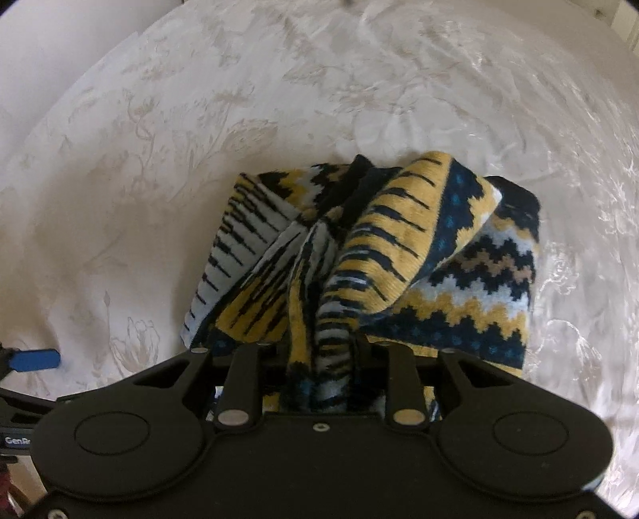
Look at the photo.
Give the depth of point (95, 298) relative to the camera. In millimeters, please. Estimated at 205 millimetres.
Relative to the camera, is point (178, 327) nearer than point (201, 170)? Yep.
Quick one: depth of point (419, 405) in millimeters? 61 millimetres.
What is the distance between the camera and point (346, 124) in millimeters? About 250 millimetres.
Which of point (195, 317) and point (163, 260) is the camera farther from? Looks like point (163, 260).
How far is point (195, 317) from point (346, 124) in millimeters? 209 millimetres
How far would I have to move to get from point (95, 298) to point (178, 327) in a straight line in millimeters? ~98 millimetres
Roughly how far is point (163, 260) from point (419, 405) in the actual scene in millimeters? Around 220 millimetres, point to point.
